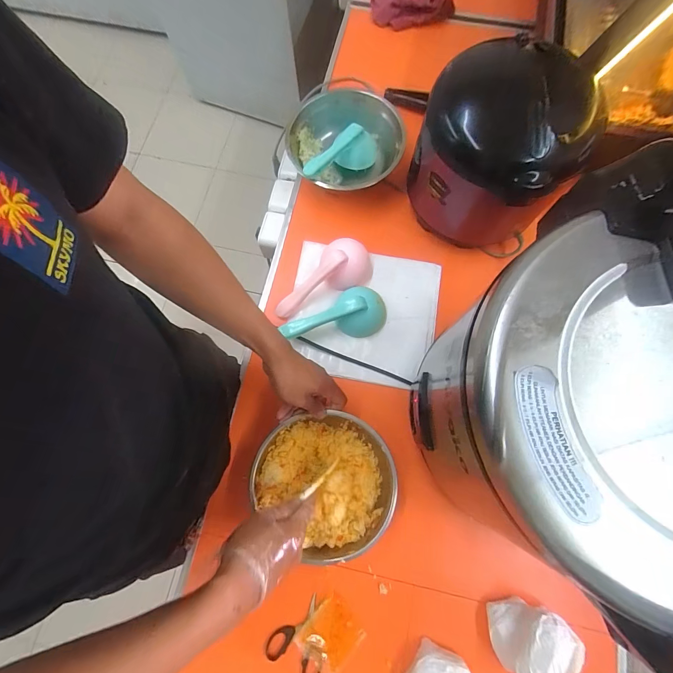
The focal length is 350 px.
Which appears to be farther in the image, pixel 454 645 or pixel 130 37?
pixel 130 37

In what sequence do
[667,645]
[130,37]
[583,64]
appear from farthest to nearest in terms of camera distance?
[130,37]
[583,64]
[667,645]

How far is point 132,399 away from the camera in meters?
0.296

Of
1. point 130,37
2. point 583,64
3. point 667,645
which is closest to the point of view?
point 667,645

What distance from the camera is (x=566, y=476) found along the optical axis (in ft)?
0.893

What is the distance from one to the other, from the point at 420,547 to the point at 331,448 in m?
0.216

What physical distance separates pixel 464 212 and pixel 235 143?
1531 mm

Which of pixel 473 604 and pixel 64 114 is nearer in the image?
pixel 64 114

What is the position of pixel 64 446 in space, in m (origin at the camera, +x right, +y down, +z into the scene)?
(-0.211, 0.085, 0.273)

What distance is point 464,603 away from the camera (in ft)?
1.831

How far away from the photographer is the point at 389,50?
1113 mm

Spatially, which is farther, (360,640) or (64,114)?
(360,640)

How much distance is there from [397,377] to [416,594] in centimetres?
34.5

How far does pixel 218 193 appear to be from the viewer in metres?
1.817

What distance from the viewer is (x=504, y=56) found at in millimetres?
525

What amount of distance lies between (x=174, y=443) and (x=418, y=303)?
1.613 feet

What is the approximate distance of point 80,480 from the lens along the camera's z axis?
10.73 inches

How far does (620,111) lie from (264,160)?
1.442 meters

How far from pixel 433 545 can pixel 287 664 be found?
284mm

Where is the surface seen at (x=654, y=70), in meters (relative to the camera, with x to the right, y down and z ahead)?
(0.577, -0.483, 0.641)

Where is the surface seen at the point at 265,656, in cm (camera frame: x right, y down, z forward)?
(-10.9, 49.1, 54.0)

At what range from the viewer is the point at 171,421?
0.321m

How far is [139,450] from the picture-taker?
297 millimetres
